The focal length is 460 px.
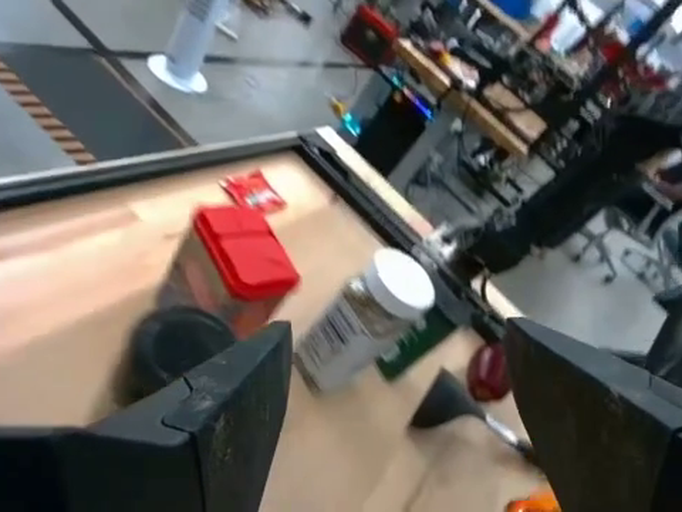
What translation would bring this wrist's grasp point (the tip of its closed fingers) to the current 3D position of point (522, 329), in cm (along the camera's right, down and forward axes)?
(2.6, -0.4, -1.2)

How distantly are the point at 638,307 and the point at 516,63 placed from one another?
2495 millimetres

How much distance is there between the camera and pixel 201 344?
0.18 m

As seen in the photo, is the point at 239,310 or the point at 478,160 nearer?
the point at 239,310

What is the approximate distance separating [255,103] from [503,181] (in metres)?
1.82

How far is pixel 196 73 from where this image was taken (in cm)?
244.9

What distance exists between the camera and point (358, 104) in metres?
2.80

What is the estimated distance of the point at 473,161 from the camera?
10.441 ft

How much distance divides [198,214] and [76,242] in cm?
28.2

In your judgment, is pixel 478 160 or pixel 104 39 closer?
pixel 104 39

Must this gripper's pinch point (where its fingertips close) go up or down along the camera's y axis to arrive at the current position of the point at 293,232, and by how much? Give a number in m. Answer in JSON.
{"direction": "up", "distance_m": 0.042}

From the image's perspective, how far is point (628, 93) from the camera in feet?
1.80

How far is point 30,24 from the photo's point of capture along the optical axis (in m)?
1.99

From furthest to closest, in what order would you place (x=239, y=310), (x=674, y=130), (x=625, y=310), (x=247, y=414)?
1. (x=625, y=310)
2. (x=674, y=130)
3. (x=239, y=310)
4. (x=247, y=414)

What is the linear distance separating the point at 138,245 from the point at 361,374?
0.30 m

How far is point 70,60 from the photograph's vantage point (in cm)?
198.7

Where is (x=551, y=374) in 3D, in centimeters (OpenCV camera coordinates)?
(3.9, 2.2, 8.3)

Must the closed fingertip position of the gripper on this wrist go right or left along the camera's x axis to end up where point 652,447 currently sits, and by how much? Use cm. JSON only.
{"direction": "right", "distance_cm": 2.9}

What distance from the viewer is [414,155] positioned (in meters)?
2.45

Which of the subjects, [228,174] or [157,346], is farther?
[228,174]

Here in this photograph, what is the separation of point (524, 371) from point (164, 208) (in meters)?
0.55

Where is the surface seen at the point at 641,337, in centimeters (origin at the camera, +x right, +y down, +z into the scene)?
(224.1, 60.9, 334.7)

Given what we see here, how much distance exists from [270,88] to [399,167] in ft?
3.31

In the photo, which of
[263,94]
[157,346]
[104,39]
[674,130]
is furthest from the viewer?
[263,94]

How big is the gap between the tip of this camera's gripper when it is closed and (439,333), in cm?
25.1

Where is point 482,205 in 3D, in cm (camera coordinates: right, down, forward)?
(98.2, -35.0, 317.2)

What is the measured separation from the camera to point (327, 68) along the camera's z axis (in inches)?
145.01
